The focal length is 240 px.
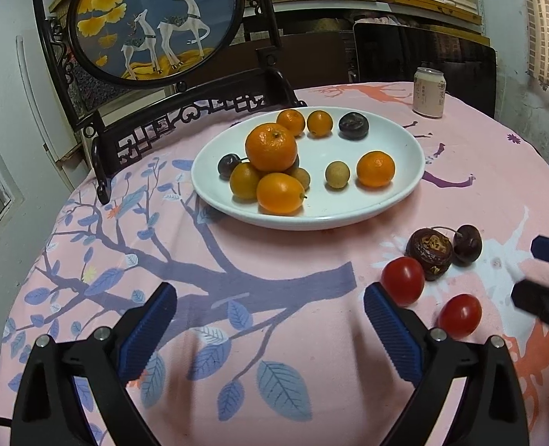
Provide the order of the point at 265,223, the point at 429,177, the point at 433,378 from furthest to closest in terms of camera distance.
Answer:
the point at 429,177, the point at 265,223, the point at 433,378

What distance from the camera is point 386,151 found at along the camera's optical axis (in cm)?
26.2

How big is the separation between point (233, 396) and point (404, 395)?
10.2 centimetres

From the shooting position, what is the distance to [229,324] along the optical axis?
6.01 inches

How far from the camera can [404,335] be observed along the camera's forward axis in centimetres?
7.3

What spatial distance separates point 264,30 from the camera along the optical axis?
2.893 ft

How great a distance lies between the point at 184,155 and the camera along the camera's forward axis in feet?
1.16

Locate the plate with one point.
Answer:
[405, 186]

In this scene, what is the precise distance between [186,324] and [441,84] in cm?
50.3

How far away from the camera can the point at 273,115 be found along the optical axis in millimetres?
339

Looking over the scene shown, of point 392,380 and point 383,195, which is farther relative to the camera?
point 383,195

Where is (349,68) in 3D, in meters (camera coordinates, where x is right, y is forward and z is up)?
(0.364, 0.942, 0.739)

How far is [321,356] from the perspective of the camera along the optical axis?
0.422ft

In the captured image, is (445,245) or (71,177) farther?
(71,177)

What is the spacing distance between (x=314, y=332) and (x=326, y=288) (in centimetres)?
3.4

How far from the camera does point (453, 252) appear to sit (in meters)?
0.16

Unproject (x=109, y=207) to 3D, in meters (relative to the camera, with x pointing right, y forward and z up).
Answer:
(-0.245, 0.297, 0.022)

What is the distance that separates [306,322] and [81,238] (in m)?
0.31
